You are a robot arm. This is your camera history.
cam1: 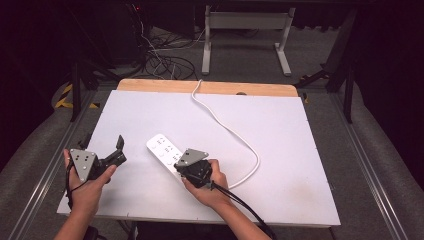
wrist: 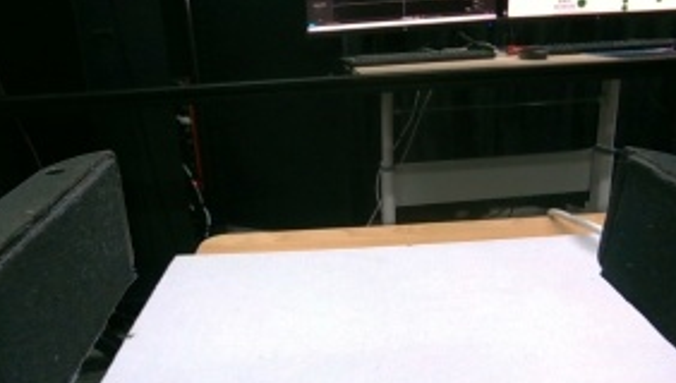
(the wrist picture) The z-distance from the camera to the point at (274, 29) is 2.0 m.
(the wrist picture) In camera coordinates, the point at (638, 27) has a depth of 2.0 m.
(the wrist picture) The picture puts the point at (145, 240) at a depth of 1.6 m.
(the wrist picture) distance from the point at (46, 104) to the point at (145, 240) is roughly 0.6 m
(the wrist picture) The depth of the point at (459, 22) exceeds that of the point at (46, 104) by 0.6 m.
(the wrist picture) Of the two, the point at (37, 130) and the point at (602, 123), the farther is the point at (602, 123).
